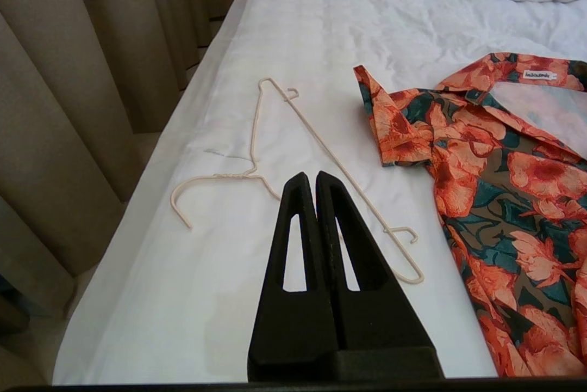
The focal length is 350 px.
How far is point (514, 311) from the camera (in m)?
0.340
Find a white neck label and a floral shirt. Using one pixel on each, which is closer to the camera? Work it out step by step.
White neck label: at (543, 75), depth ≈ 62.6 cm
Floral shirt: at (533, 202), depth ≈ 43.7 cm
Depths: 43.7 < 62.6
Closer: floral shirt
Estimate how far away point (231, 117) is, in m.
0.502
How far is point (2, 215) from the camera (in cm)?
63.9
